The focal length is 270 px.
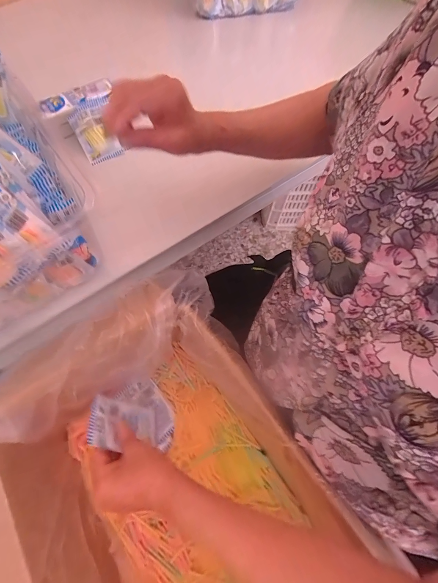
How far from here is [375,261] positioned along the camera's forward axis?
0.21 m

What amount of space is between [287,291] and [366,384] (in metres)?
0.16

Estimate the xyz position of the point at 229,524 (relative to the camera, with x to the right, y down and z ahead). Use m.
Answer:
(0.006, 0.200, 0.235)

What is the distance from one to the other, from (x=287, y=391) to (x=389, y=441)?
10.6 cm

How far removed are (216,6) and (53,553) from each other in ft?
3.73

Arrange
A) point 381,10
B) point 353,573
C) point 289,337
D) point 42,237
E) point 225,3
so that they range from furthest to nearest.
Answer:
point 381,10
point 225,3
point 289,337
point 42,237
point 353,573

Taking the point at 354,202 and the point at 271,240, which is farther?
the point at 271,240

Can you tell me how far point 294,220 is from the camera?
119.3 cm

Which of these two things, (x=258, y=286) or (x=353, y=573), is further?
(x=258, y=286)

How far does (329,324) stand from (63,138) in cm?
54.2

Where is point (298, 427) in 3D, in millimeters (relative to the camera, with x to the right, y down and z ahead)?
(75, 137, 285)

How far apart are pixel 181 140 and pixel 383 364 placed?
29.7 cm

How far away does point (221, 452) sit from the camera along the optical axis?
0.42m

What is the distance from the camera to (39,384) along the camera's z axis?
0.907 ft

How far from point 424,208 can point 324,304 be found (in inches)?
3.89

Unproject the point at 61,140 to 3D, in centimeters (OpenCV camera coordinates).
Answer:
(-29.6, -28.0, 45.6)

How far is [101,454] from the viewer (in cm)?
30.7

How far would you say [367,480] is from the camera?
261 mm

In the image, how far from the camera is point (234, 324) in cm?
49.2

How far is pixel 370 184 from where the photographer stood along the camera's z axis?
0.22 m

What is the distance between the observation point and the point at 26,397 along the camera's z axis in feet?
0.88

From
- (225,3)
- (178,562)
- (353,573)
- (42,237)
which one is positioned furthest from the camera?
(225,3)

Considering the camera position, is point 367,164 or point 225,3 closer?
point 367,164
